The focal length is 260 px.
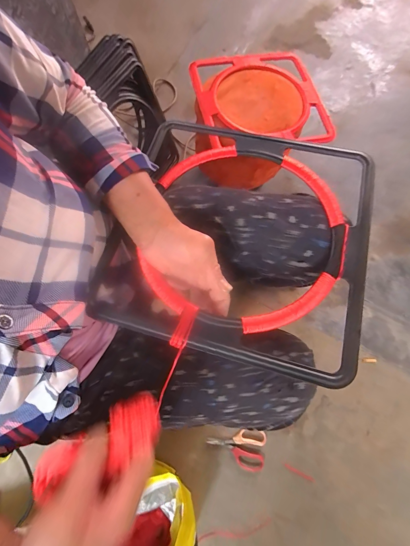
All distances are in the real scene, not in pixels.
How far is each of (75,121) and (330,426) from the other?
2.729 ft

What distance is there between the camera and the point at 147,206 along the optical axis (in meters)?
0.301

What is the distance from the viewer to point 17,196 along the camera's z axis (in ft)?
0.687

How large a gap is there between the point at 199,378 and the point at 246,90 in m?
0.748

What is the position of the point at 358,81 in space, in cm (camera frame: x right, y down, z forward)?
(64.5, -80.5, 107.7)

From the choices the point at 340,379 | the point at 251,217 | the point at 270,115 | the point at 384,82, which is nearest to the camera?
the point at 340,379

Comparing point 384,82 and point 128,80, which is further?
point 384,82

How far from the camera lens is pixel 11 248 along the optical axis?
0.691 feet

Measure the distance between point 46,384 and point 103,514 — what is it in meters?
0.126

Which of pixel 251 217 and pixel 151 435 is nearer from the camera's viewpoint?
pixel 151 435

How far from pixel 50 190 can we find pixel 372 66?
1.525 m

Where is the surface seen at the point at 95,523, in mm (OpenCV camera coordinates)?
(-88, 201, 211)

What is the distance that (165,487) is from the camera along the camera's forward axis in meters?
0.505

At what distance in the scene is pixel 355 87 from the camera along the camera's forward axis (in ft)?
3.612

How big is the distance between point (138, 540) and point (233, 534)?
0.214m

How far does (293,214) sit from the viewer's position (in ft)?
1.128

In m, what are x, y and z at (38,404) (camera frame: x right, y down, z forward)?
(-0.181, 0.142, 0.283)

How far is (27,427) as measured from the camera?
11.49 inches

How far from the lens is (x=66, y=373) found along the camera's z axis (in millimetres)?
277

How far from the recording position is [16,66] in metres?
0.230

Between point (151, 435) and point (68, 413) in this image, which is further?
point (68, 413)

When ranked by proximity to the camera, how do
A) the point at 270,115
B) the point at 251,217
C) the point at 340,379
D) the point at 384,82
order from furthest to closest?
1. the point at 384,82
2. the point at 270,115
3. the point at 251,217
4. the point at 340,379

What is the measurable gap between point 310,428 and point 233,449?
20.5 centimetres
